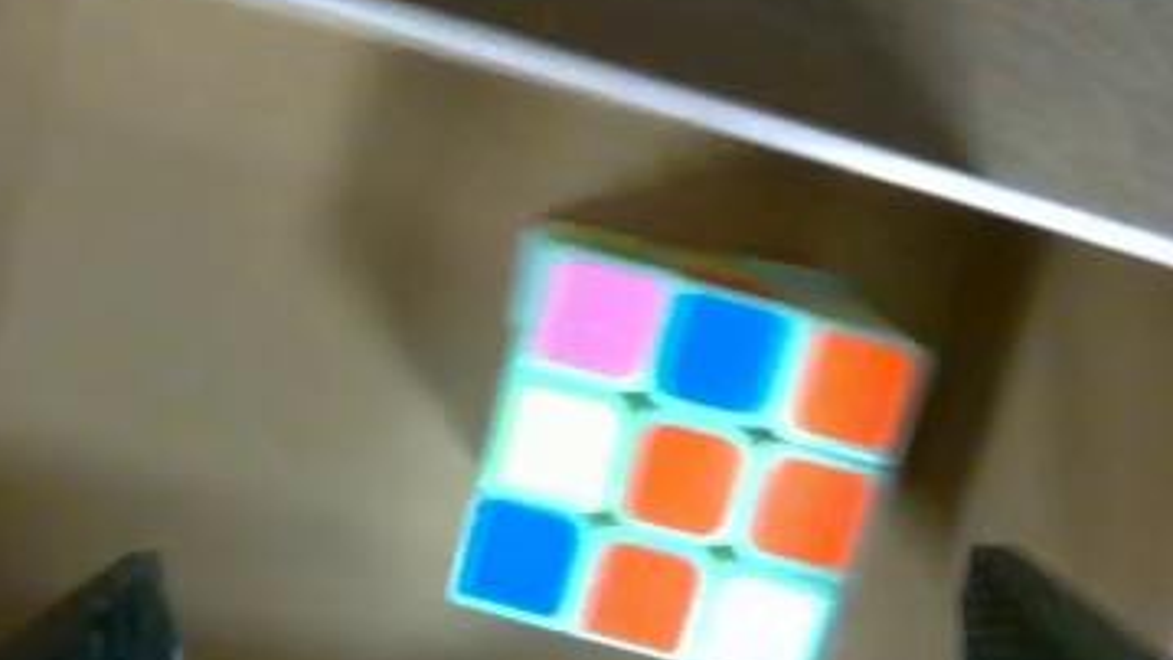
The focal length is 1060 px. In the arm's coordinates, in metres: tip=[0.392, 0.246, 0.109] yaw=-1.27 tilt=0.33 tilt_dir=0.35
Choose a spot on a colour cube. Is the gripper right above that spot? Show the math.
Colour cube: pixel (713, 387)
Going straight down, the gripper lands at: (546, 417)
Error right in the image ≈ 0.025 m
Error up in the image ≈ 0.005 m
Image right, in the arm's axes = (cos(yaw), sin(yaw)) = (cos(-1.27), sin(-1.27)) = (0.296, -0.955)
Image up, in the arm's axes = (-sin(yaw), cos(yaw)) = (0.955, 0.296)
Move = error right × image right + error up × image up = 0.025 × (0.296, -0.955) + 0.005 × (0.955, 0.296) = (0.012, -0.022) m
New position = tip + move = (0.392, 0.246) + (0.012, -0.022) = (0.404, 0.224) m
Length of the move = √(0.012² + (-0.022)²) = 0.025 m
Lined up (within 0.02 m)? 0.025 ≥ 0.02, so no
